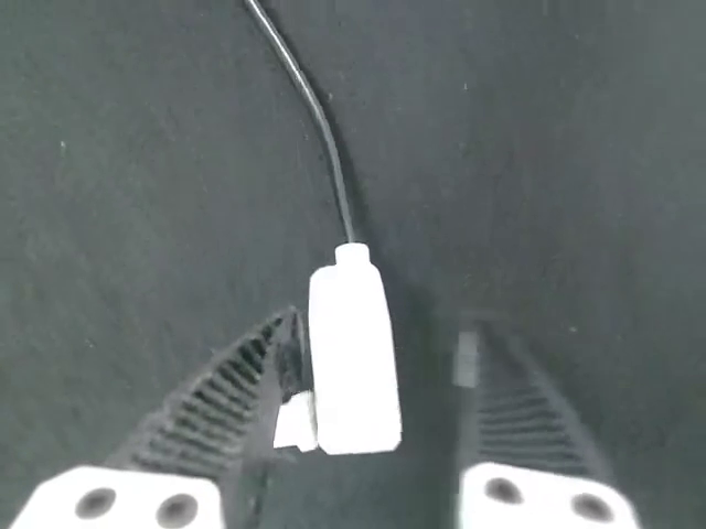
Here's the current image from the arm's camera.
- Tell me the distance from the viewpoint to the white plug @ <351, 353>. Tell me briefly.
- Close to 12.1 centimeters.
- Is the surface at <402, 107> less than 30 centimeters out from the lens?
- Yes
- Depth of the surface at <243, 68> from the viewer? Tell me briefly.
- Close to 15.7 centimeters.
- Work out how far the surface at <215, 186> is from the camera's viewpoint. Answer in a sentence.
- The surface at <215, 186> sits about 15.4 centimeters away.
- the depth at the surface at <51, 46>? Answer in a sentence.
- The depth is 15.2 centimeters.
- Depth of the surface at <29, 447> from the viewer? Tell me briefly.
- Looks like 14.4 centimeters.
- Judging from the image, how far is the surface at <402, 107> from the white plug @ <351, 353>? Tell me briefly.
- Roughly 8.4 centimeters in a straight line.
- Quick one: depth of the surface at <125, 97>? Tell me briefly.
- Close to 15.3 centimeters.
